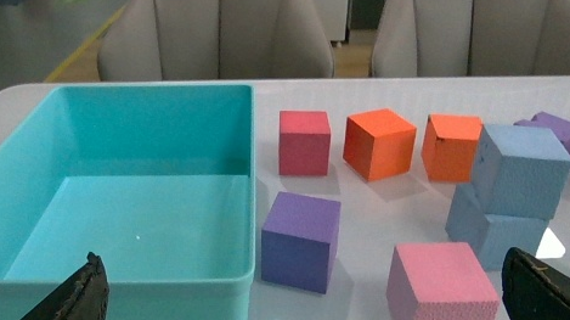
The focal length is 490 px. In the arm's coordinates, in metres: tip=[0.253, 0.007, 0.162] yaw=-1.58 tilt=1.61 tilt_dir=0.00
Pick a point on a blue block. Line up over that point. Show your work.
Blue block: pixel (521, 166)
Where the gripper would land: below the image
Gap right in the image ≈ 0.219 m
Gap up in the image ≈ 0.264 m
Image right, in the arm's axes = (cos(yaw), sin(yaw)) = (cos(-1.58), sin(-1.58)) = (-0.009, -1.000)
Image up, in the arm's axes = (-sin(yaw), cos(yaw)) = (1.000, -0.009)
Move = gap right × image right + gap up × image up = 0.219 × (-0.009, -1.000) + 0.264 × (1.000, -0.009) = (0.262, -0.221) m
Target = tip + move = (0.253, 0.007) + (0.262, -0.221) = (0.515, -0.214) m
Length of the move = √(0.262² + (-0.221)²) = 0.343 m
Lined up before moving (within 0.02 m)? 0.343 ≥ 0.02, so no
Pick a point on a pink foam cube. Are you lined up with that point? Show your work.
Pink foam cube: pixel (444, 299)
Where the gripper would land: below the image
Gap right in the image ≈ 0.134 m
Gap up in the image ≈ 0.171 m
Image right, in the arm's axes = (cos(yaw), sin(yaw)) = (cos(-1.58), sin(-1.58)) = (-0.009, -1.000)
Image up, in the arm's axes = (-sin(yaw), cos(yaw)) = (1.000, -0.009)
Move = gap right × image right + gap up × image up = 0.134 × (-0.009, -1.000) + 0.171 × (1.000, -0.009) = (0.170, -0.136) m
Target = tip + move = (0.253, 0.007) + (0.170, -0.136) = (0.423, -0.129) m
Length of the move = √(0.170² + (-0.136)²) = 0.218 m
Lined up (within 0.02 m)? 0.218 ≥ 0.02, so no
